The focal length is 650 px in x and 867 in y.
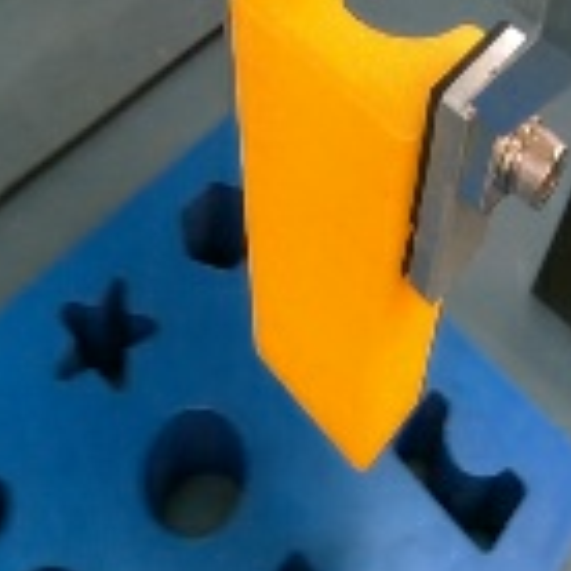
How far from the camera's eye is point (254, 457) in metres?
0.262

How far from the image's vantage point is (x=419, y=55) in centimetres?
12.0

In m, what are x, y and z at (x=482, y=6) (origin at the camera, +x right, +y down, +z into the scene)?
(0.147, -0.156, 0.479)

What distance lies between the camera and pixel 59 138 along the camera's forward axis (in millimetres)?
398

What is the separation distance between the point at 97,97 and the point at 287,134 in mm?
306

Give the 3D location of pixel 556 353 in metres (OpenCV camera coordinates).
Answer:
(0.147, 0.028, 0.345)

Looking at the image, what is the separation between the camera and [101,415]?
0.270 m

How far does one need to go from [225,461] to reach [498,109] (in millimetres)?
216

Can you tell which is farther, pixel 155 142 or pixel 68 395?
pixel 155 142

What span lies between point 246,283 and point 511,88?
208mm

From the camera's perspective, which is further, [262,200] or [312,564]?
[312,564]

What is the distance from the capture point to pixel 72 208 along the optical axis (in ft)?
1.260

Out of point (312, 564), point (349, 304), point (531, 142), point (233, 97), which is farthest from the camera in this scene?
point (233, 97)

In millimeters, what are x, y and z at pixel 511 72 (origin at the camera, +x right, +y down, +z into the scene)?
(35, -25, 100)

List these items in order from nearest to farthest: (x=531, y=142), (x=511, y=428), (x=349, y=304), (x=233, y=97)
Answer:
(x=531, y=142) < (x=349, y=304) < (x=511, y=428) < (x=233, y=97)

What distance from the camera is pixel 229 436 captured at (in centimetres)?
27.9

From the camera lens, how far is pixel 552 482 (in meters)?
0.258

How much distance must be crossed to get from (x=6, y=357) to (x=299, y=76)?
206 millimetres

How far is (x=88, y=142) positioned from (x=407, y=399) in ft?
0.957

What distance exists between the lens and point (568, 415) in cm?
32.8

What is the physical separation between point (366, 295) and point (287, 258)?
0.081ft

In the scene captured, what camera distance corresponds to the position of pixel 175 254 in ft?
1.010

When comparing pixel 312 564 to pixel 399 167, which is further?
pixel 312 564
